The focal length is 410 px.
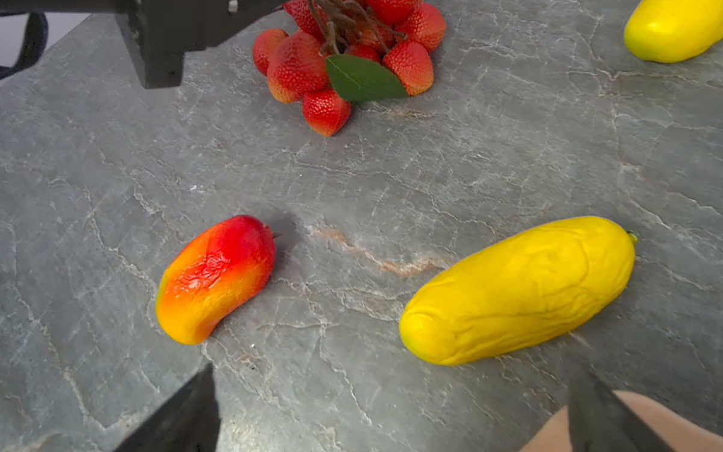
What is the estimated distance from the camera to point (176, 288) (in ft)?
0.832

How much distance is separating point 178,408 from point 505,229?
206 mm

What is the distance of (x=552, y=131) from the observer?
0.259 m

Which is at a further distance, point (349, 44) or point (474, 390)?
point (349, 44)

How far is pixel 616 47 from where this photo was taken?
264 millimetres

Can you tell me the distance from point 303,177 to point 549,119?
0.591 ft

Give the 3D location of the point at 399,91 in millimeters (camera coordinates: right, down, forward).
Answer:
(29, -93, 285)

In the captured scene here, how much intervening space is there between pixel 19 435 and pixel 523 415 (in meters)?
0.320

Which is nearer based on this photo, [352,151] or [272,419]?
[272,419]

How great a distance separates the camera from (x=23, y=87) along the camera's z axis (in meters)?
0.468

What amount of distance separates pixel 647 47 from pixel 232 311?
312mm

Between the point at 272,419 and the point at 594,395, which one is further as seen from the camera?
the point at 272,419

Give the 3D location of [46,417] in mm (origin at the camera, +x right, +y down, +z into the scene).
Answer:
(-205, 114, 303)

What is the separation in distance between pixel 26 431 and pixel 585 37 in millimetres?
461

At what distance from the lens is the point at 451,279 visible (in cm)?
20.6

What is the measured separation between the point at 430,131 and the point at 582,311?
151 millimetres

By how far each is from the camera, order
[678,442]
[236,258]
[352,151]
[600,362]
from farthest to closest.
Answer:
[352,151]
[236,258]
[600,362]
[678,442]

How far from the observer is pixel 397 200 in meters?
0.277

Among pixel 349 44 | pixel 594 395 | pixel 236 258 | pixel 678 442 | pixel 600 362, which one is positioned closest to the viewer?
pixel 594 395

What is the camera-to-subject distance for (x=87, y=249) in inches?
13.68

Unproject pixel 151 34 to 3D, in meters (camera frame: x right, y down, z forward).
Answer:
(-0.073, -0.064, 0.140)

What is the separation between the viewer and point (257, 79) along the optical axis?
361 mm

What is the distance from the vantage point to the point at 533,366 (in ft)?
0.724
